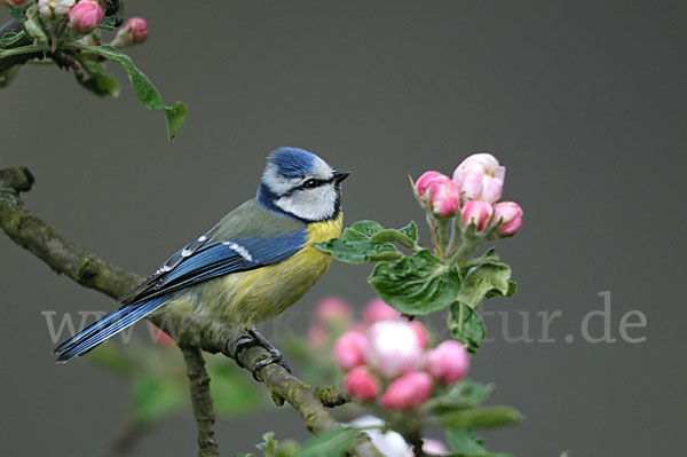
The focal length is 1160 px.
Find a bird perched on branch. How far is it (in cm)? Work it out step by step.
Location: (243, 258)
Edges: (60, 361), (348, 173)
Size in pixels = √((348 − 60)² + (361 − 173)²) = 344 px
Physical size ≈ 11.3 cm
Distance from the camera = focal length × physical size ÷ size in pixels = 1160 × 11.3 ÷ 344 = 38.1 cm
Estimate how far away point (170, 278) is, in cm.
36.9
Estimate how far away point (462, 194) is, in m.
0.257
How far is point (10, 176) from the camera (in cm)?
33.7
